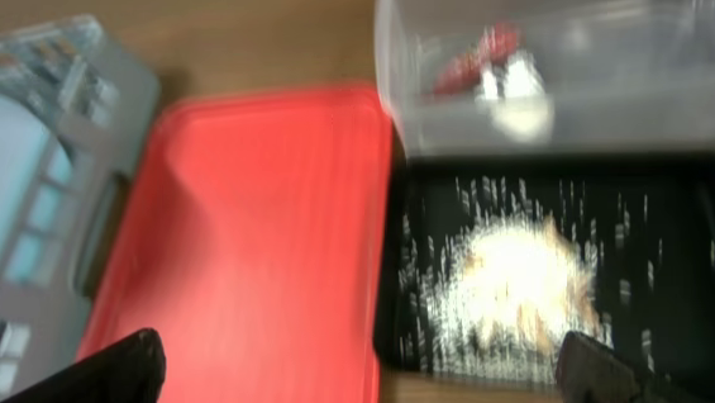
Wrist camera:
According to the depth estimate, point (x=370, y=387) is 325 mm from the camera.
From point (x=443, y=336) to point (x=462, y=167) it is 149 mm.
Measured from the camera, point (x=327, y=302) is 372 mm away.
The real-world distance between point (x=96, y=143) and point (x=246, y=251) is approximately 223 mm.
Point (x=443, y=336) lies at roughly 335 mm from the camera.
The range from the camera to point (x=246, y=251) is 415 mm.
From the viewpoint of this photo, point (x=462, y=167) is 376 mm away.
